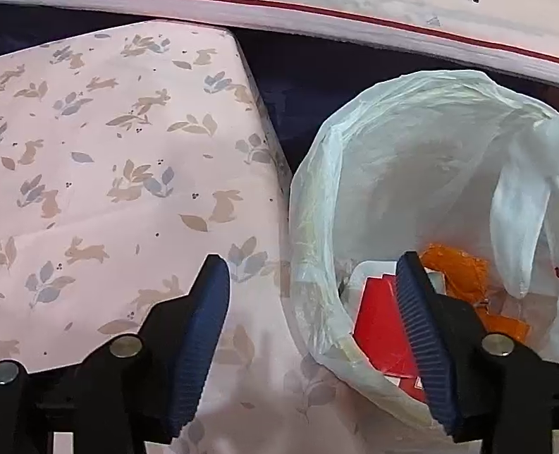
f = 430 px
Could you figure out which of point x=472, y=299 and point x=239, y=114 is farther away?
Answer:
point x=472, y=299
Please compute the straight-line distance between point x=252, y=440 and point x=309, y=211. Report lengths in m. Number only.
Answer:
0.124
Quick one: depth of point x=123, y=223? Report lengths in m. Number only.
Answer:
0.254
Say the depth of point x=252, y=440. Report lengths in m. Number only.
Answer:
0.190
